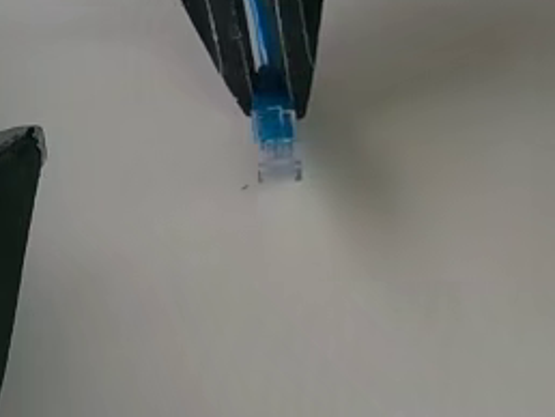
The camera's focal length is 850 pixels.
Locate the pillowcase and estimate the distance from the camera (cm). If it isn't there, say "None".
None

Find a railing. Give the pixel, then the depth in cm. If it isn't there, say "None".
None

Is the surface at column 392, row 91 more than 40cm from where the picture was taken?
no

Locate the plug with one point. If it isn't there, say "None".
column 278, row 145

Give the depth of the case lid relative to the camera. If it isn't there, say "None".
None

